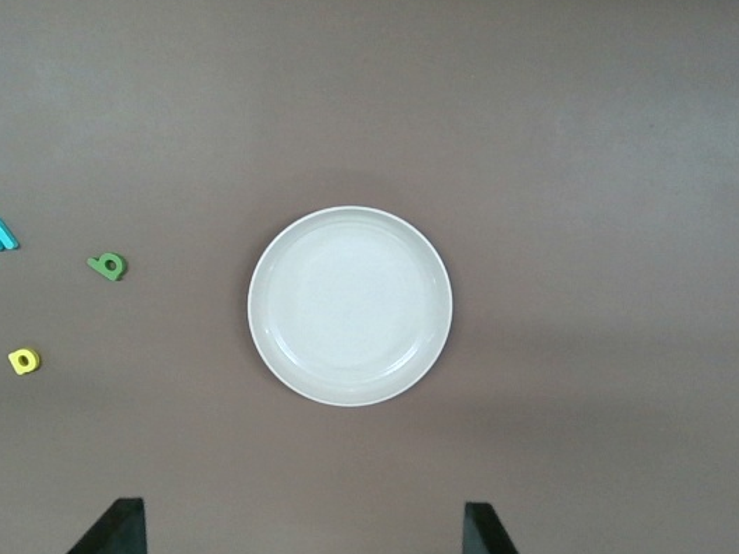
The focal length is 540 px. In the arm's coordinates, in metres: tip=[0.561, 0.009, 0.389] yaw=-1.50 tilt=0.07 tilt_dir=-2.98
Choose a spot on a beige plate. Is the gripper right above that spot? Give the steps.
Beige plate: at (350, 307)
Where the gripper would land: (327, 305)
Gap right in the picture ≈ 0.023 m
Gap up in the picture ≈ -0.003 m
Picture right, in the arm's axes = (cos(yaw), sin(yaw)) = (cos(-1.50), sin(-1.50)) = (0.071, -0.997)
Picture up, in the arm's axes = (-sin(yaw), cos(yaw)) = (0.997, 0.071)
Move = gap right × picture right + gap up × picture up = 0.023 × (0.071, -0.997) + (-0.003) × (0.997, 0.071) = (-0.001, -0.023) m
Goal = tip + move = (0.561, 0.009) + (-0.001, -0.023) = (0.560, -0.014) m
Distance to move = √((-0.001)² + (-0.023)²) = 0.023 m
Lined up (within 0.02 m)? 0.023 ≥ 0.02, so no
